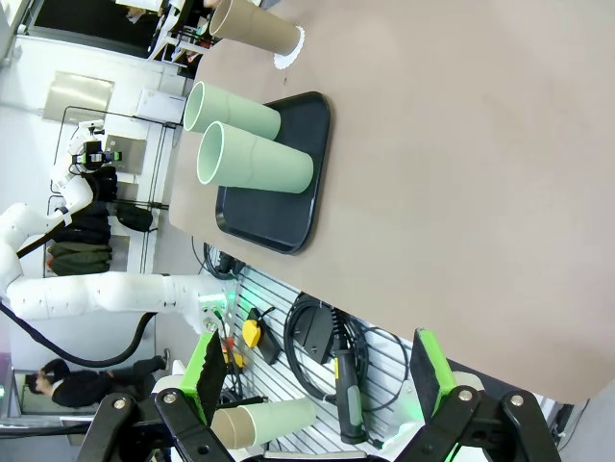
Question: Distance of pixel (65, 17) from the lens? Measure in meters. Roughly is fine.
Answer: Around 2.87 meters.

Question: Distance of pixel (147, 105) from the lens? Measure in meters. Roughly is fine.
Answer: Around 3.62 meters.

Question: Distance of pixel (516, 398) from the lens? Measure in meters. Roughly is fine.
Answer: Around 0.09 meters.

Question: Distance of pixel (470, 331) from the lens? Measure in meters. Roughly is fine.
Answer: Around 0.32 meters.

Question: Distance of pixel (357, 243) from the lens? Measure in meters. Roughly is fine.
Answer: Around 0.45 meters.

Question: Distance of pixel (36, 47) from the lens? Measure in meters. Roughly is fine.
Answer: Around 2.78 meters.

